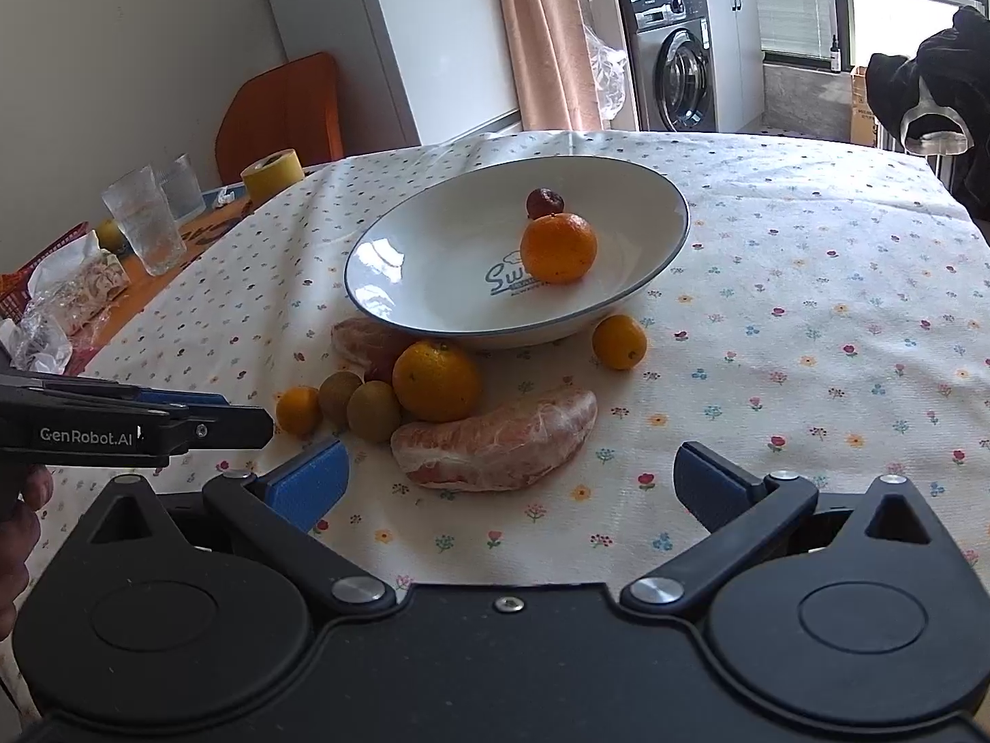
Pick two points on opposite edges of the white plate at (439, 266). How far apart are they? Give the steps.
Real size ≈ 19.1 cm
Edge pixels: (346, 288), (688, 220)
Size in the image = √((688 - 346)² + (288 - 220)²) = 349 px
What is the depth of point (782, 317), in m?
0.24
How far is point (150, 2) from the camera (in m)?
0.89
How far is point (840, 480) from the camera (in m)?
0.16
